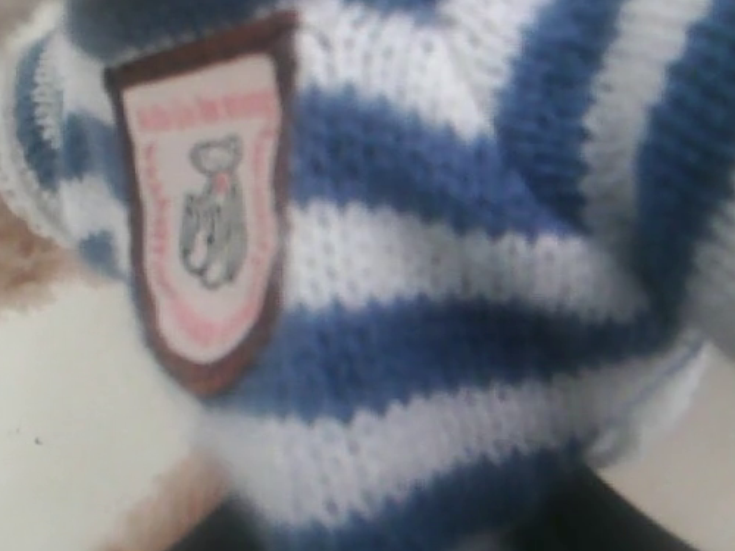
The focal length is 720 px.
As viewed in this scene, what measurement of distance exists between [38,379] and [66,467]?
37 millimetres

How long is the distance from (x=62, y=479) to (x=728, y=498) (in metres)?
0.24

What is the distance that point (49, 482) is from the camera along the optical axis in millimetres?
297

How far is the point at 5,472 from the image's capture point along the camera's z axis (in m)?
0.30

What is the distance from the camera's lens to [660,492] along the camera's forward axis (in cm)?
20.4

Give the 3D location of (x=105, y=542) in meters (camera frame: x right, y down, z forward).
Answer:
(-0.102, 0.104, 0.294)

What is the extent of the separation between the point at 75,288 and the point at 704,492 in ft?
0.70

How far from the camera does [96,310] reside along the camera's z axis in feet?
0.87

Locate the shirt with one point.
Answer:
(521, 221)

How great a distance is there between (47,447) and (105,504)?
0.104ft

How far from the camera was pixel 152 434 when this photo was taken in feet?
0.89

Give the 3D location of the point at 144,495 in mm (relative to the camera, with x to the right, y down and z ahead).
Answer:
(-83, 82, 280)

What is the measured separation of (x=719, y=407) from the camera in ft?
0.63

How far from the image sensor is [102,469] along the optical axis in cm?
28.5

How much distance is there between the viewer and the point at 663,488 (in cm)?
20.4
